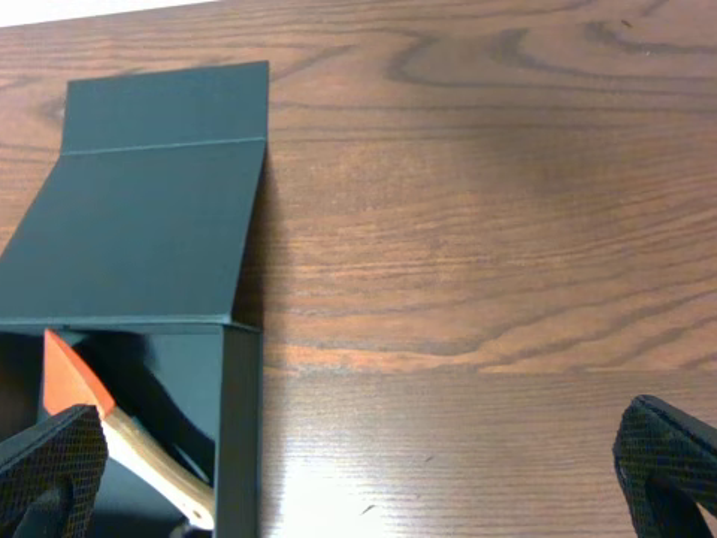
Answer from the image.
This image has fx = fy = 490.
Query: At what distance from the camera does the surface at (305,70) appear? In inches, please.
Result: 17.0 in
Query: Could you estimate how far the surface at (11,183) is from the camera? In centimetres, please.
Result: 43.9 cm
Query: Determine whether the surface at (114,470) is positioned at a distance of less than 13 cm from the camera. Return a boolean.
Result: true
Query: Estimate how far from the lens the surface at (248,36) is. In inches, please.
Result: 17.4 in
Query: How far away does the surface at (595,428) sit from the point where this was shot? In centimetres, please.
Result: 36.0 cm
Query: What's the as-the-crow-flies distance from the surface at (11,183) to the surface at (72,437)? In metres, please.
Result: 0.472 m
